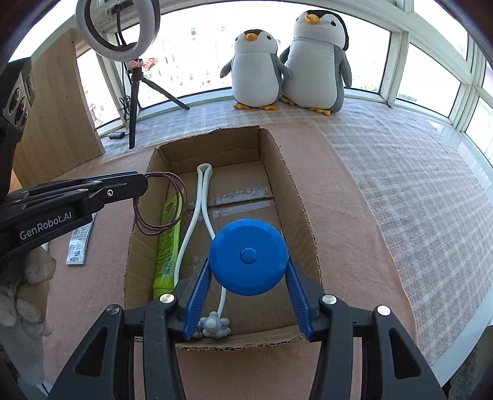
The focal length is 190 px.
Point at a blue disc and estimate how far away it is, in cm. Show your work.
Pixel: (247, 253)
Opposite edges: (209, 257), (287, 257)
Apparent span = 287 - 209 = 78 px
True span ≈ 4.9 cm
Distance = focal length · true span / apparent span = 190 · 4.9 / 78 = 11.9 cm
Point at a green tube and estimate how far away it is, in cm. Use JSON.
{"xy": [168, 239], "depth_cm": 20.5}
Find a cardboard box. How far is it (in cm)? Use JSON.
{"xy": [252, 184], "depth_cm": 27.2}
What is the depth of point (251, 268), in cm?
11.1
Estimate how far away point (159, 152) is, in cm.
25.6
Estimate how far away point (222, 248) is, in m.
0.116
